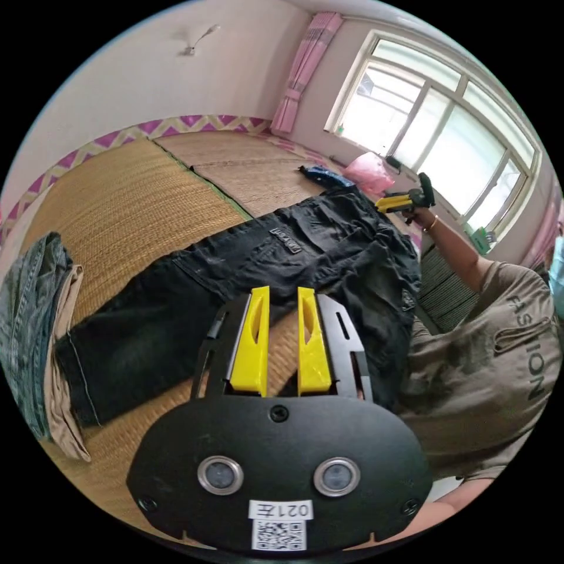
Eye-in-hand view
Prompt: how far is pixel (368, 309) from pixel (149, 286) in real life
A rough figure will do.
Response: approximately 55 cm

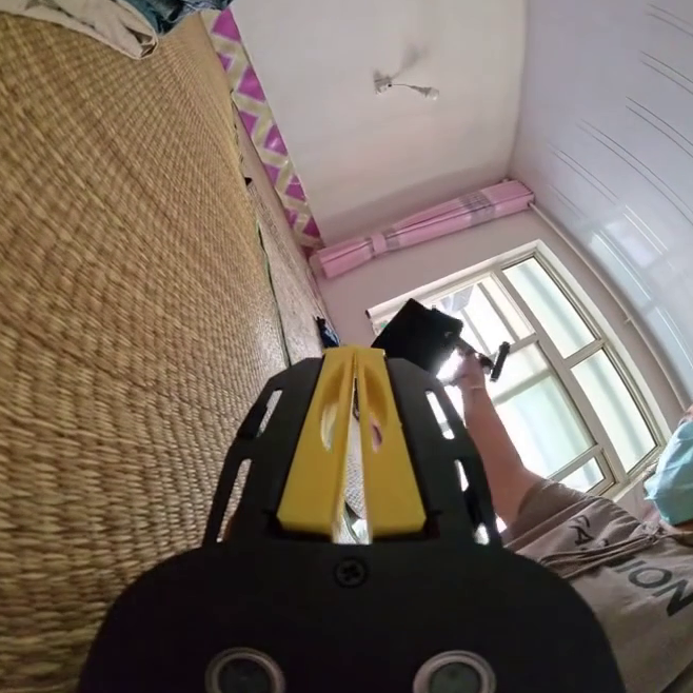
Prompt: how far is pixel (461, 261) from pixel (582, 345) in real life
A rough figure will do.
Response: approximately 159 cm

